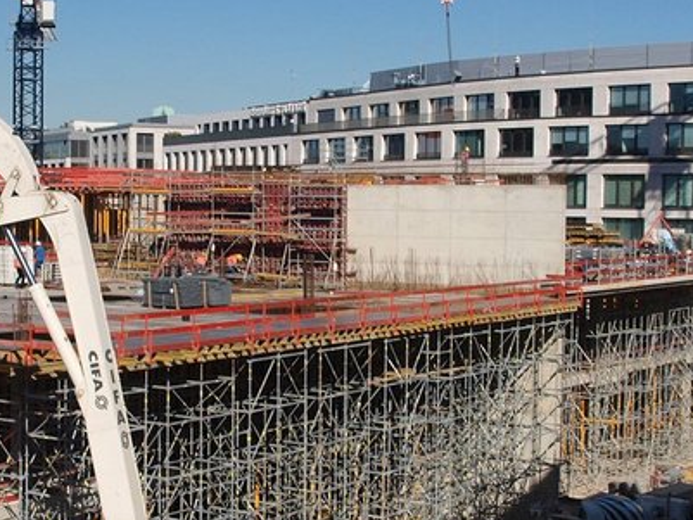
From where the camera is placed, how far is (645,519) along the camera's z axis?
31377 millimetres

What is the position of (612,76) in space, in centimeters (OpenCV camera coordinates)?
(1476, -1022, 6903)

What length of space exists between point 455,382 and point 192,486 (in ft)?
36.1

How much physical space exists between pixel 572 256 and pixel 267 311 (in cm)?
2478

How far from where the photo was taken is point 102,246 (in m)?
55.8

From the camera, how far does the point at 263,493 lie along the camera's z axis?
2608 centimetres

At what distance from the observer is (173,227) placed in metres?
55.5

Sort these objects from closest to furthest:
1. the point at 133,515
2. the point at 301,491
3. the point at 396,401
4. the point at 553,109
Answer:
the point at 133,515 → the point at 301,491 → the point at 396,401 → the point at 553,109

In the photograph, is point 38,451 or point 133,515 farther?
point 38,451

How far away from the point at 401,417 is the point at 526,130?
45318 millimetres

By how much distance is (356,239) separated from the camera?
145 feet

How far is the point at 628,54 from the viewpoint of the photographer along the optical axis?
70946mm

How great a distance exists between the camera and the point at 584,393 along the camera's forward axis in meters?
39.4

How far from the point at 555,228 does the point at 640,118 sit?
29841 mm

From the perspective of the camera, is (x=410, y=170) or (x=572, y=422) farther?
(x=410, y=170)

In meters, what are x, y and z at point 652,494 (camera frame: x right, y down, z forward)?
(8.23, 6.31, 34.34)

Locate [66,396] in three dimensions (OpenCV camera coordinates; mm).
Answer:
(-4822, 2342, 21218)

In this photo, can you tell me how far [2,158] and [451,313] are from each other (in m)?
16.5

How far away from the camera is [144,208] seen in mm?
57734

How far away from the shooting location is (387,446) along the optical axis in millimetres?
29069

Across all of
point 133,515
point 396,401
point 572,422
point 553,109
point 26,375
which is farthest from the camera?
point 553,109

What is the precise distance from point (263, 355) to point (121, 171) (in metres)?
32.9
